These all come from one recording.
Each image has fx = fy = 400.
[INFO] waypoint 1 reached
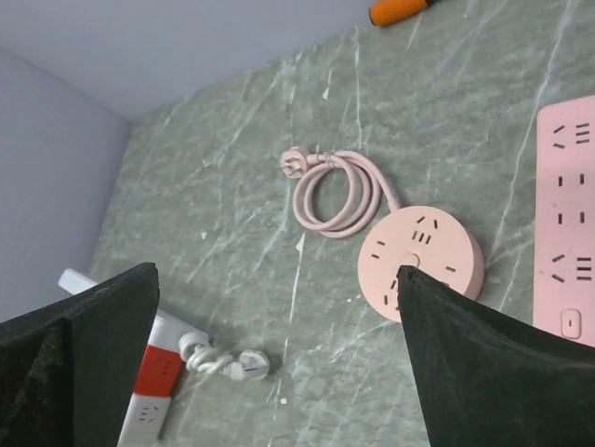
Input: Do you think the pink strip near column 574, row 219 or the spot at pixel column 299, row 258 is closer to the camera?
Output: pink strip near column 574, row 219
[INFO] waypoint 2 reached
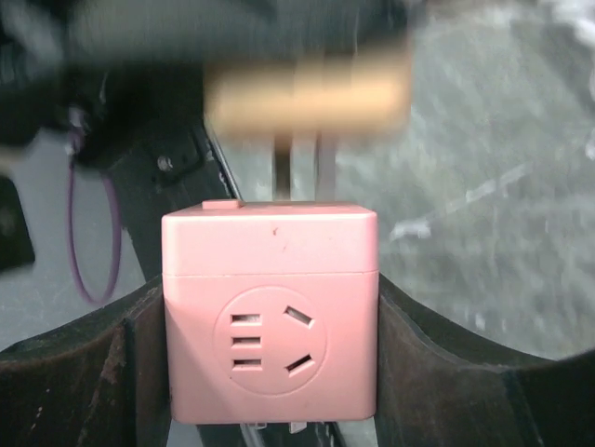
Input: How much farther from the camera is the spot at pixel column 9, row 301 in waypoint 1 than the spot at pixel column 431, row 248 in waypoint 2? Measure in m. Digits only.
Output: 0.367
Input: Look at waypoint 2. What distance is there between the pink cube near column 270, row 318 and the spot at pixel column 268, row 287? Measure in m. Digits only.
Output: 0.008
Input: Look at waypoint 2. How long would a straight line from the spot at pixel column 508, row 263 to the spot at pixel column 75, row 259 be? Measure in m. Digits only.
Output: 0.422
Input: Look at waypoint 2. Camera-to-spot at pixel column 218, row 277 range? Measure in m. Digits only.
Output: 0.106
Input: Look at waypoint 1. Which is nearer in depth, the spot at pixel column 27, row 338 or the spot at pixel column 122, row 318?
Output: spot at pixel column 27, row 338
